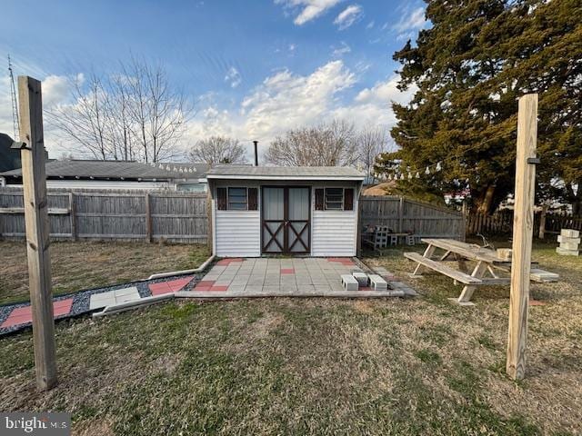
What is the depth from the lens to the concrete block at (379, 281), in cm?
432.0
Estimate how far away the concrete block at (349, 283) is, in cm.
429.3
